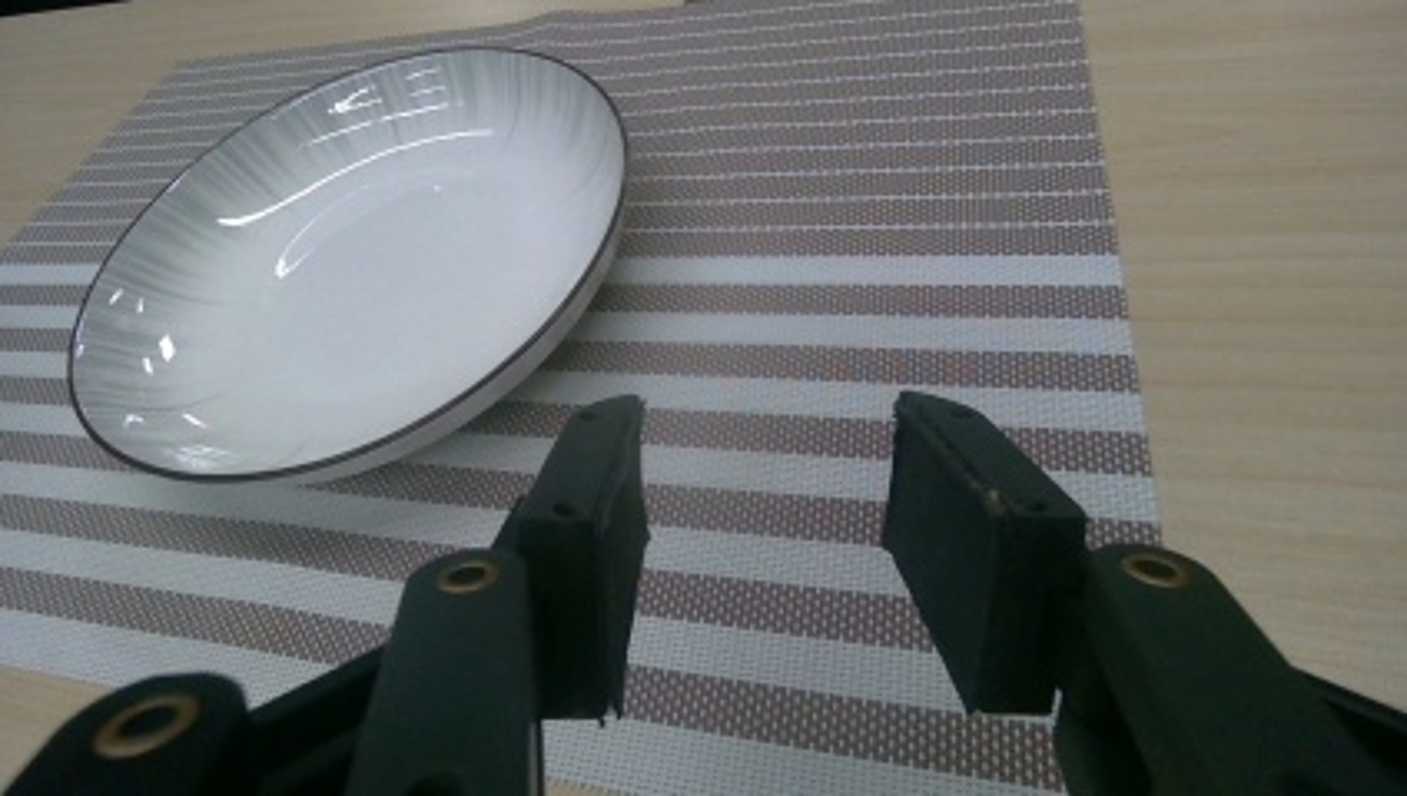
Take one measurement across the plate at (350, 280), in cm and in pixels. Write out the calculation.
Real size ≈ 17.5 cm
Opposite edges: (80, 418), (623, 131)
Size in the image = sqrt((623 - 80)^2 + (418 - 131)^2) = 614 px
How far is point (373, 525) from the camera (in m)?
0.201
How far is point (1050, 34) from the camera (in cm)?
25.7
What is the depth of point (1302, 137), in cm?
20.9
